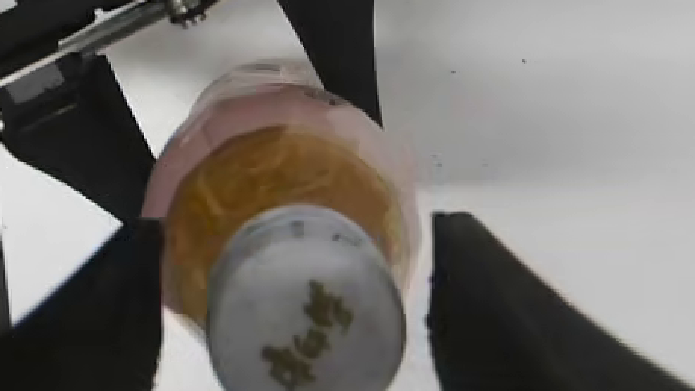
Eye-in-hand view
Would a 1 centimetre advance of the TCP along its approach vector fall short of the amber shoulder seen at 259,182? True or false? True
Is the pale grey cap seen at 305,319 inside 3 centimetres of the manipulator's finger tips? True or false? True
